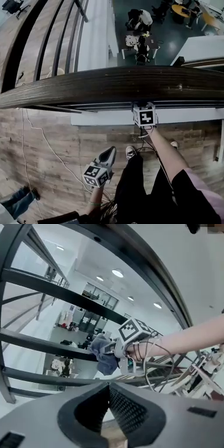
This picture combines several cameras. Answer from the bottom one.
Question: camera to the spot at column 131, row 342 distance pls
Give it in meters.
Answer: Roughly 0.256 m.

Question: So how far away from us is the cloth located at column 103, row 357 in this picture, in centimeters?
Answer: Roughly 31.7 cm.

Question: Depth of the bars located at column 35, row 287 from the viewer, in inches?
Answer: Roughly 6.6 in.

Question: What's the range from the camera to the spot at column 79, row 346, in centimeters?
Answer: Roughly 558.7 cm.

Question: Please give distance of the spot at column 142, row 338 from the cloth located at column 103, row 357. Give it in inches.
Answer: Roughly 6.0 in.

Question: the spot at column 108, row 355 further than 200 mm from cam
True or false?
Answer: True.

